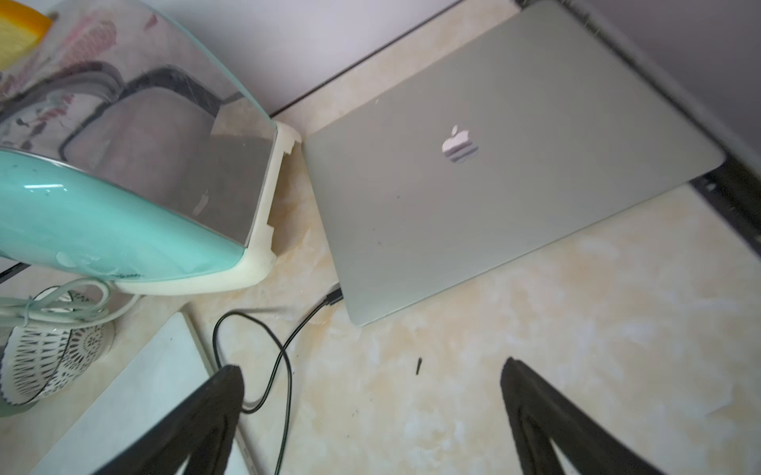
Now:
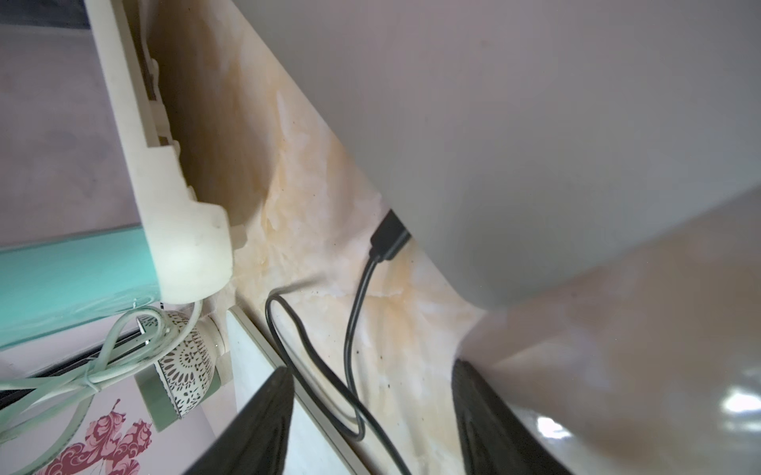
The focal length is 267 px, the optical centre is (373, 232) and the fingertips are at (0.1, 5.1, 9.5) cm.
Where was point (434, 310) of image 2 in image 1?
[335, 332]
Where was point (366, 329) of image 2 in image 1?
[296, 339]
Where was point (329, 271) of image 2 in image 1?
[290, 307]
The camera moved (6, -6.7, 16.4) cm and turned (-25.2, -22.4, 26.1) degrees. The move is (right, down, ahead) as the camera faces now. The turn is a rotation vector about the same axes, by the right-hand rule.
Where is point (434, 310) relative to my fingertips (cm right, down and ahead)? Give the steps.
Same point in image 1: (335, 332)
Lens distortion: small
Without the rotation = (335, 332) rotated by (25.2, 22.4, -26.1) degrees = (459, 197)
Disparity in y = 197 - 310 = -113 px
Pixels from centre = 197 - 232 = -35 px
Depth = (focal length × move down - pixels from centre × move ahead) / disparity = (267 × (-6.7) - (-35) × 16.4) / (-113) = (-1788.9 - (-574)) / (-113) = -1214.9 / (-113) = 10.8 cm
Right of the camera ≈ 2.5 cm
Down from the camera ≈ 3.0 cm
Offset = (right, down, depth) - fingertips = (2.5, 3.0, 10.8) - (0.1, 5.1, 9.5) = (2.4, -2.1, 1.3) cm
Between the fingers? no
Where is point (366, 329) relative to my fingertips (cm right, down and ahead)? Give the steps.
Same point in image 1: (296, 339)
Lens distortion: small
Without the rotation = (296, 339) rotated by (25.2, 22.4, -26.1) degrees = (427, 216)
Disparity in y = 216 - 329 = -113 px
Pixels from centre = 216 - 232 = -16 px
Depth = (focal length × move down - pixels from centre × move ahead) / disparity = (267 × (-6.7) - (-16) × 16.4) / (-113) = (-1788.9 - (-262.4)) / (-113) = -1526.5 / (-113) = 13.5 cm
Right of the camera ≈ -0.3 cm
Down from the camera ≈ 4.6 cm
Offset = (right, down, depth) - fingertips = (-0.3, 4.6, 13.5) - (0.1, 5.1, 9.5) = (-0.4, -0.5, 4.0) cm
Between the fingers? no
